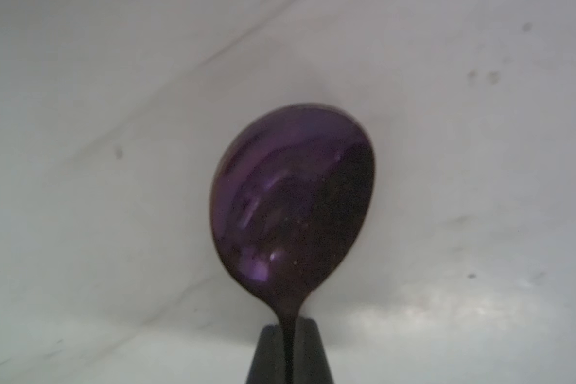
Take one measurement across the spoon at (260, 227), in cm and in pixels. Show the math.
Actual size ≈ 3.7 cm
Opposite edges: (210, 206), (340, 262)
Size in pixels = √((340 − 210)² + (262 − 206)²) = 142 px
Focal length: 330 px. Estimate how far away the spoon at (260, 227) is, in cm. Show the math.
Depth = focal length × actual size ÷ size in pixels = 330 × 3.7 ÷ 142 = 8.6 cm
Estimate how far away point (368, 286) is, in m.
0.09
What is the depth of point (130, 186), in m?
0.09
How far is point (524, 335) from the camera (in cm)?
8.9
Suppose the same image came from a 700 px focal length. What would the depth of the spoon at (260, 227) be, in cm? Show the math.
Depth = focal length × actual size ÷ size in pixels = 700 × 3.7 ÷ 142 = 18.2 cm
